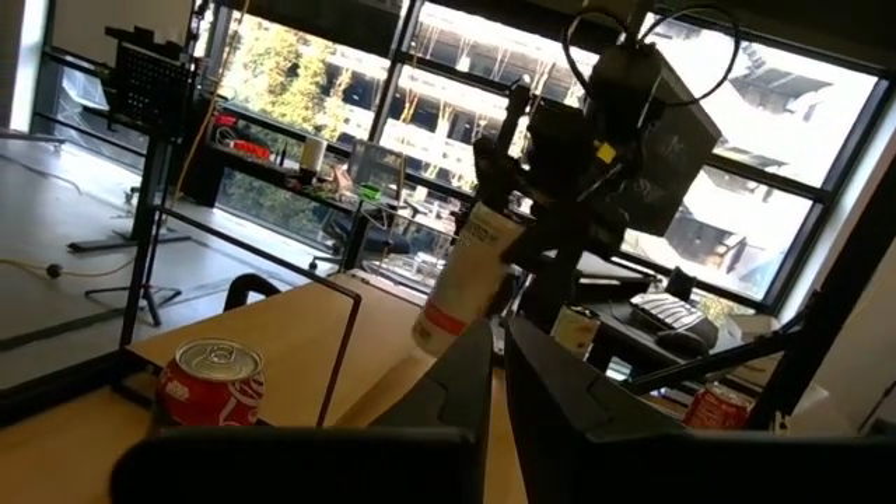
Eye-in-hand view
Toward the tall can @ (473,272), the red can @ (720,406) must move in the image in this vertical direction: up.
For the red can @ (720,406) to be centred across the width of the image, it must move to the left.
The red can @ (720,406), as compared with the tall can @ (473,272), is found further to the right in the image.
